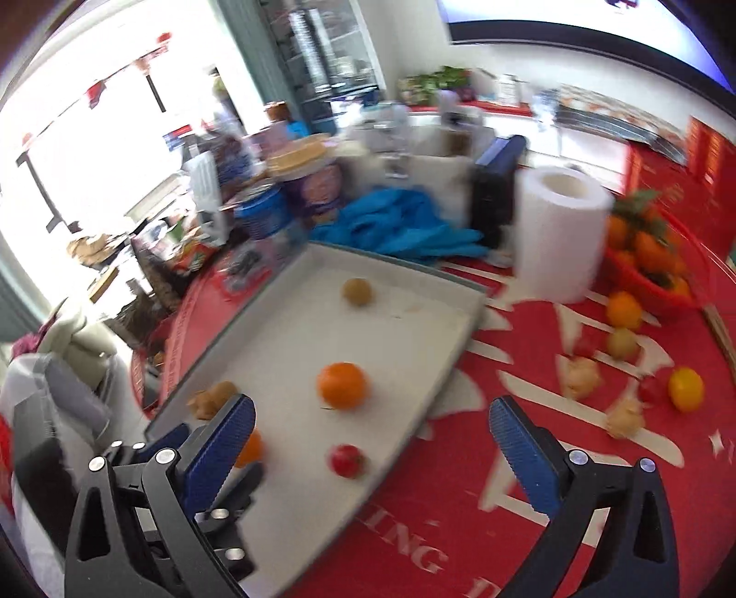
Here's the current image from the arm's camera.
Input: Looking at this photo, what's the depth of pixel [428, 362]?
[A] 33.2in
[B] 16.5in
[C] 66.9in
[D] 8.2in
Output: [D]
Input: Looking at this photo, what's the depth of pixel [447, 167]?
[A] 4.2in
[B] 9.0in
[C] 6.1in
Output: [B]
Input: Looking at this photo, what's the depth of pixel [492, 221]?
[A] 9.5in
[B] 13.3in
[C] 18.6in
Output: [A]
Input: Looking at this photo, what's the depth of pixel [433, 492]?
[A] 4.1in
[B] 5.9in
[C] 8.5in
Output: [B]
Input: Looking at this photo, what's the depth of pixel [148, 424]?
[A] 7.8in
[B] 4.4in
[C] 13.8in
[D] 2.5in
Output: [A]
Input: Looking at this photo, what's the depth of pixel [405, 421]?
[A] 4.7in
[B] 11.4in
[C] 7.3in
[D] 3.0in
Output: [C]
